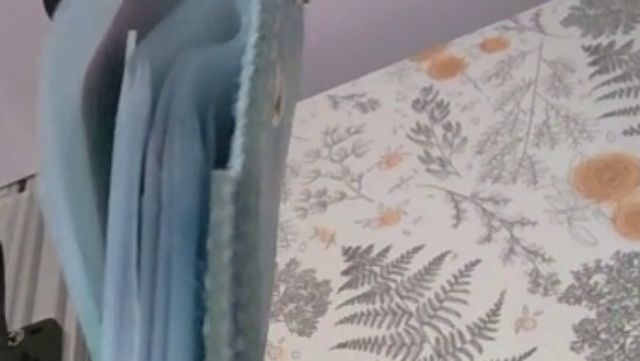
(1) In this picture, how far from the camera is the spot at (555,184) (inches)? No need to be exact.
Solution: 21 inches
(2) If you measured straight from the spot at (477,273) to the spot at (627,8) with a ruler, what would you get (inches)? No need to be exact.
Solution: 10 inches
(3) Which sits further from the lens, the spot at (477,273) or the spot at (553,49)?
Solution: The spot at (553,49)
(4) At what distance from the camera does the spot at (431,252) appear (inches)? No need to be exact.
Solution: 20 inches
